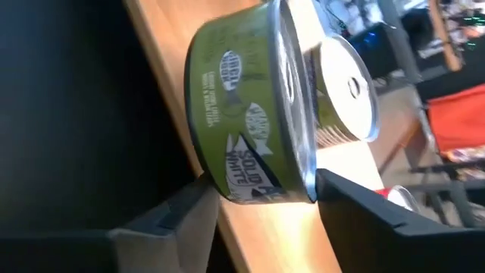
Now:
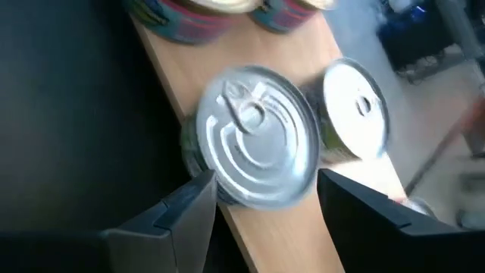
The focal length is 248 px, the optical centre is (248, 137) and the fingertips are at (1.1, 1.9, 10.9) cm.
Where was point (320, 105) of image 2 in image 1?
[315, 78]
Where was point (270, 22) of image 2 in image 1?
out of view
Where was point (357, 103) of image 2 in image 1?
[349, 83]
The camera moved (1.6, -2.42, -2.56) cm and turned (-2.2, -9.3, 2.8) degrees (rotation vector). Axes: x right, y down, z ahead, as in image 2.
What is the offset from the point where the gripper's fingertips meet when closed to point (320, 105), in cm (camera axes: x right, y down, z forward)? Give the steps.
In image 1: (315, 78)
Lens distortion: small
Without the rotation = (315, 78) rotated by (2.2, 9.3, -2.8) degrees = (358, 60)
Disparity in y = 60 − 105 = -45 px
Pixels from centre = 60 − 137 = -77 px
Depth = (focal length × move down − pixels from centre × move ahead) / disparity = (248 × (-2.42) − (-77) × (-2.56)) / (-45) = (-600.16 − 197.12) / (-45) = -797.28 / (-45) = 17.7 cm
Right of the camera = (x − centre x) × depth / focal length = (320 − 248) × 17.7 / 248 = 5.1 cm
Down from the camera = (y − centre y) × depth / focal length = (105 − 137) × 17.7 / 248 = -2.3 cm
Offset = (right, down, depth) − fingertips = (5.1, -2.3, 17.7) − (1.1, 1.9, 10.9) = (4.0, -4.2, 6.8) cm
Between the fingers? no
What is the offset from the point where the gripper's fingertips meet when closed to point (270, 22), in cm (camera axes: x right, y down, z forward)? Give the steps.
In image 1: out of view, so can't triangulate
Depth ≈ 20.1 cm
Right of the camera = (x − centre x) × depth / focal length = (270 − 248) × 20.1 / 248 = 1.8 cm
Down from the camera = (y − centre y) × depth / focal length = (22 − 137) × 20.1 / 248 = -9.3 cm
Offset = (right, down, depth) − fingertips = (1.8, -9.3, 20.1) − (1.1, 1.9, 10.9) = (0.7, -11.2, 9.2) cm
Between the fingers? no
